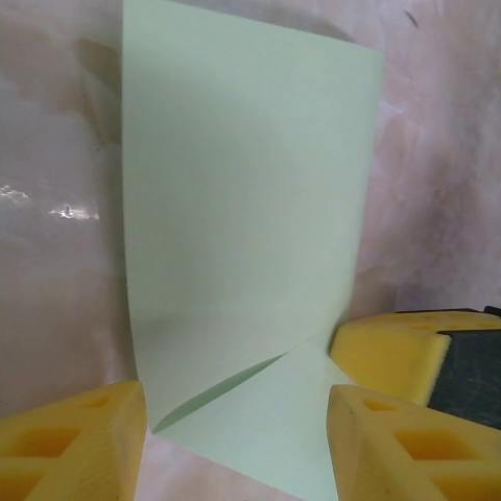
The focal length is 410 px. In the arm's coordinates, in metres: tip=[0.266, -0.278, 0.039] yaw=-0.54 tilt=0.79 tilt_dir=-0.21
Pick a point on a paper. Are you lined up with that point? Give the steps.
Paper: at (248, 115)
Spot straight below the gripper: (172, 363)
Offset right in the image ≈ 0.028 m
Offset up in the image ≈ 0.067 m
Image right, in the arm's axes = (cos(yaw), sin(yaw)) = (cos(-0.54), sin(-0.54)) = (0.858, -0.514)
Image up, in the arm's axes = (-sin(yaw), cos(yaw)) = (0.514, 0.858)
Move = offset right * image right + offset up * image up = 0.028 * (0.858, -0.514) + 0.067 * (0.514, 0.858) = (0.058, 0.043) m
Target = tip + move = (0.266, -0.278) + (0.058, 0.043) = (0.324, -0.235) m
Length of the move = sqrt(0.058^2 + 0.043^2) = 0.072 m
Lined up (within 0.02 m)? 0.072 >= 0.02, so no
